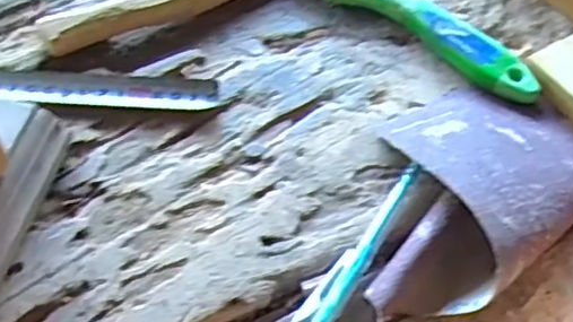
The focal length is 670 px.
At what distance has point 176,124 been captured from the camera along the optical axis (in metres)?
0.357

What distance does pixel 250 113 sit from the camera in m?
0.363

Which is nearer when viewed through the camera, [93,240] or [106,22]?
[93,240]

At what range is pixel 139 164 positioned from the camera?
0.340 meters

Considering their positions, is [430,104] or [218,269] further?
[430,104]

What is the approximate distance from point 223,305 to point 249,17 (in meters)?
0.197

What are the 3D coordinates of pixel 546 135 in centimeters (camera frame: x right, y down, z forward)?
(13.3, -1.3, 35.0)

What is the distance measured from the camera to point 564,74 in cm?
36.7

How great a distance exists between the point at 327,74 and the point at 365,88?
0.077 ft

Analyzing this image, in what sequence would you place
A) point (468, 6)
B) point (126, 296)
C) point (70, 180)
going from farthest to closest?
point (468, 6)
point (70, 180)
point (126, 296)

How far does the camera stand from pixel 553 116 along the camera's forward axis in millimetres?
367

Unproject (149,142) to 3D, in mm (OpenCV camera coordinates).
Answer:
(-71, -9, 348)

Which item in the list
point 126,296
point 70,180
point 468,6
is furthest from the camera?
point 468,6

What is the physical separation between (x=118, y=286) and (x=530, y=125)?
8.72 inches

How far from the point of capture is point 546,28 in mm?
413

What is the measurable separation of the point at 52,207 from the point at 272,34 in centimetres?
16.8

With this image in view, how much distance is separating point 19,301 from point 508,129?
0.815 feet

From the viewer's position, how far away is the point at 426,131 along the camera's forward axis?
1.114ft

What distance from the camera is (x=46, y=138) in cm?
32.9

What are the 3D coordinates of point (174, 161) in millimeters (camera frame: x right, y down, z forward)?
(-57, 0, 342)

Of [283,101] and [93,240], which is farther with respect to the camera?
[283,101]

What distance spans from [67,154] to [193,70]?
87 millimetres

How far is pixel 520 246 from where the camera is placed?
290mm
